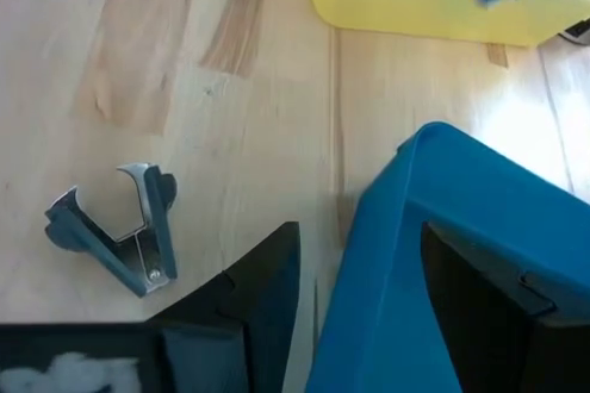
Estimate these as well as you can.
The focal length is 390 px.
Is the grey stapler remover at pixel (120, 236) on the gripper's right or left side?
Left
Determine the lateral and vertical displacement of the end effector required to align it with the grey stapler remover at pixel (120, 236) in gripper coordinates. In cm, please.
Left: 10.8 centimetres; down: 3.2 centimetres
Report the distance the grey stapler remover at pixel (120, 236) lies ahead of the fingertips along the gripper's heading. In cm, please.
6.0 centimetres
